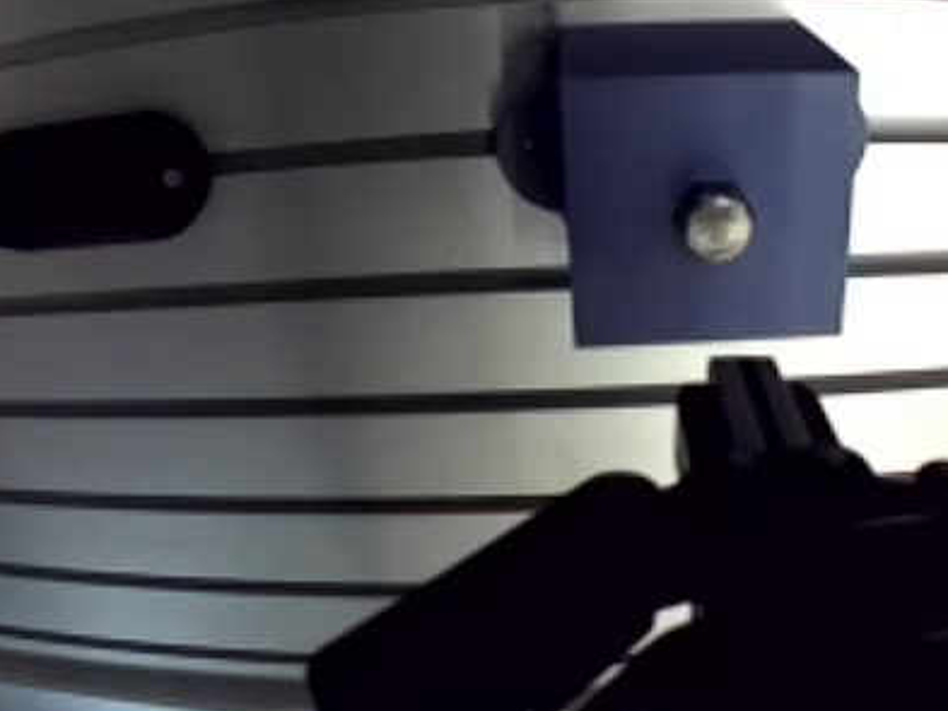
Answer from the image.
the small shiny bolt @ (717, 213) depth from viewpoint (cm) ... 23
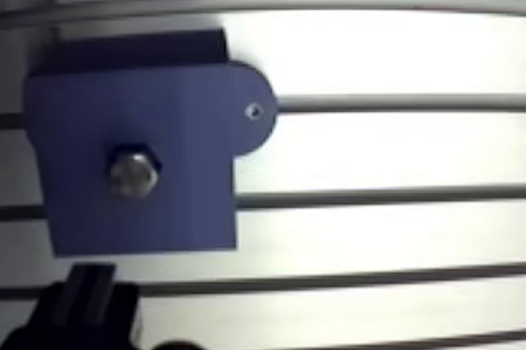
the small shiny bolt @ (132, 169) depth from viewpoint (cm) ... 23
